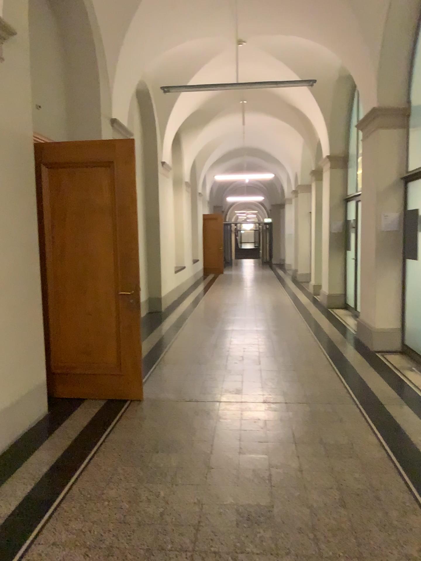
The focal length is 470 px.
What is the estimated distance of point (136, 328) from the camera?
14.0ft

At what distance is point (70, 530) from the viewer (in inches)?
95.0

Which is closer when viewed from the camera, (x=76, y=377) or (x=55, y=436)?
(x=55, y=436)

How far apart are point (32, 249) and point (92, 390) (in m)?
1.44

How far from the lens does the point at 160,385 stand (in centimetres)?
470

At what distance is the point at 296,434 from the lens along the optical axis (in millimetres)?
3523

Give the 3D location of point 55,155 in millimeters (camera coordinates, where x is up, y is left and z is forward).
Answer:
(1116, 1417, 4230)

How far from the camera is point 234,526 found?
2.44 metres

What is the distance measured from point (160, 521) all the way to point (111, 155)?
116 inches

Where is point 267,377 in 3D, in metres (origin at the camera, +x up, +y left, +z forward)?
(-1.02, -0.58, 4.85)

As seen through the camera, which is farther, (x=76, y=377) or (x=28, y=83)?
(x=76, y=377)

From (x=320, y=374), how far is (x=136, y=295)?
2.09 meters

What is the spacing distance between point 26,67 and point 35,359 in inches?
89.6

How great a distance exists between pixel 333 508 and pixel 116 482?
1.29 metres

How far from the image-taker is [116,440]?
3.45 metres

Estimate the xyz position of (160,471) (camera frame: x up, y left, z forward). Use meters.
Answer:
(-1.23, 0.33, 3.00)

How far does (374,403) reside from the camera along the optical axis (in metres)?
4.12

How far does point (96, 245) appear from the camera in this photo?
4.25 m

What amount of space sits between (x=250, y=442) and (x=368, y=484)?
873 mm

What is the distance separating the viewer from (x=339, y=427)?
12.0ft
